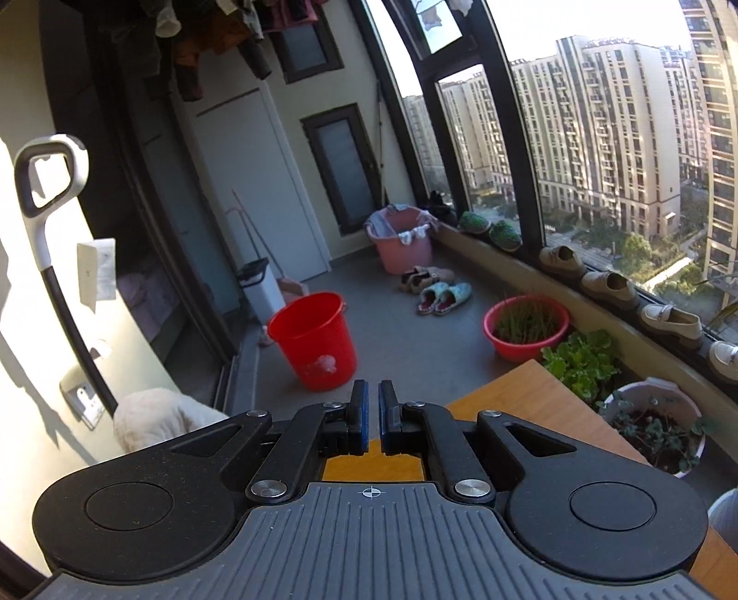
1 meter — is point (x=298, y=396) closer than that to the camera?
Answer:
no
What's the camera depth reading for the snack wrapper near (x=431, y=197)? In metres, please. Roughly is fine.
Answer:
no snack wrapper visible
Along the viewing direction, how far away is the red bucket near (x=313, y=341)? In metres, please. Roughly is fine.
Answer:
1.3
